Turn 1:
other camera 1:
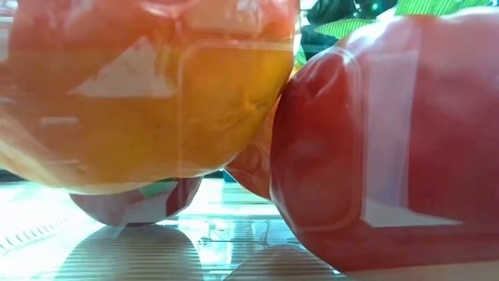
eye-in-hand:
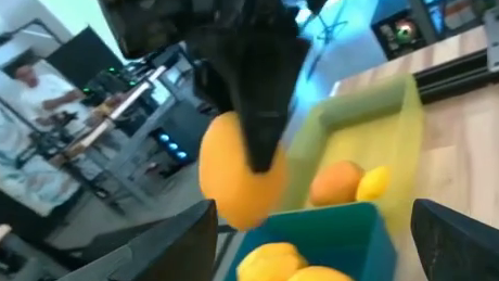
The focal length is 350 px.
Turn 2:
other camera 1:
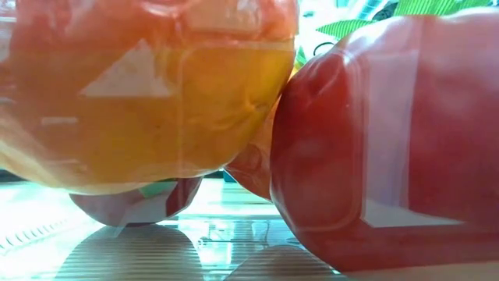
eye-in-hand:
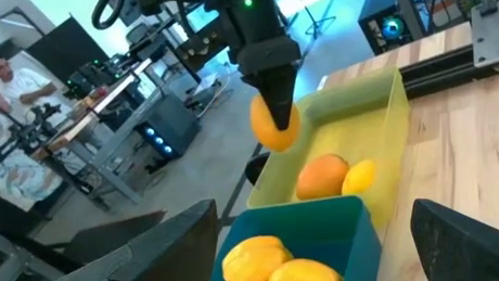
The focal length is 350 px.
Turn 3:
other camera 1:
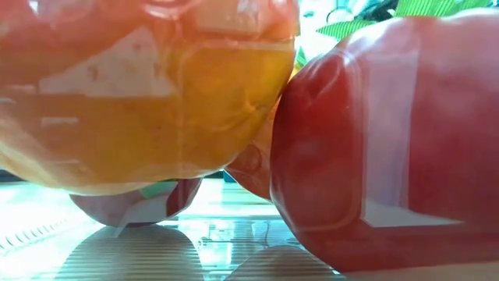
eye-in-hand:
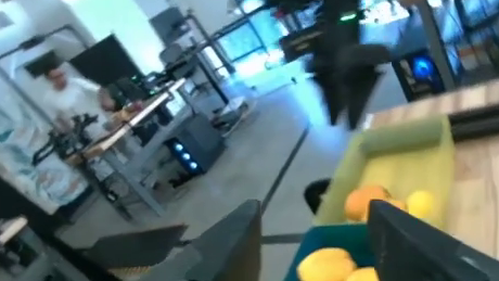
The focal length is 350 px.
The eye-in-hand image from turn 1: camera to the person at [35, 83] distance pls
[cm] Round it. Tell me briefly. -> Close to 330 centimetres.
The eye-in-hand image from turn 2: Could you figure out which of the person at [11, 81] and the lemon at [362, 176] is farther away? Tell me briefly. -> The person is deeper.
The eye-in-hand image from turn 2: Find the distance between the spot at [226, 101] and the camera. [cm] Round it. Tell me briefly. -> I'd say 399 centimetres.
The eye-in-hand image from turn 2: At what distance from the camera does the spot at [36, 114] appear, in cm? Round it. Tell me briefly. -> It's roughly 322 centimetres from the lens.
